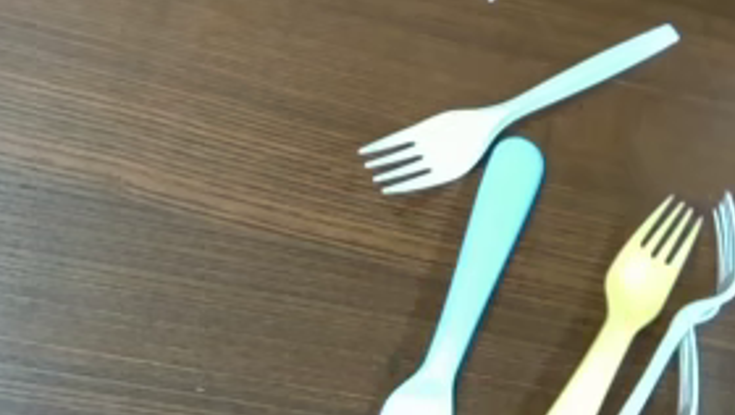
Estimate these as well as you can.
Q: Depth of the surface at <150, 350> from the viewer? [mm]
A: approximately 299 millimetres
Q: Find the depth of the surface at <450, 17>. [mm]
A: approximately 360 millimetres
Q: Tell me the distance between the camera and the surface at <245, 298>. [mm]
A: approximately 310 millimetres
